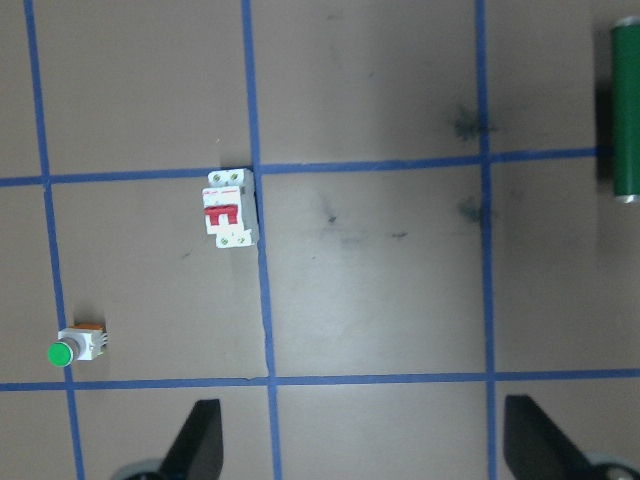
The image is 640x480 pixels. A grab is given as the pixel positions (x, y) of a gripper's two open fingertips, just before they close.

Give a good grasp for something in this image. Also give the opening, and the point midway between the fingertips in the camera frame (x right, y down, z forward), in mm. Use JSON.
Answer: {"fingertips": [[42, 336], [112, 346]], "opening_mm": 80, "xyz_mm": [-268, 113, 498]}

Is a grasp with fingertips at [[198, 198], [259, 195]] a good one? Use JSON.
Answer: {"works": true}

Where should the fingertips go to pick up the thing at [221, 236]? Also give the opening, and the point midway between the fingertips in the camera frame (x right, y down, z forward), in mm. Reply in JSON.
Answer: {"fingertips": [[202, 211], [259, 205]], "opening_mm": 59, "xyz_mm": [-96, -29, 465]}

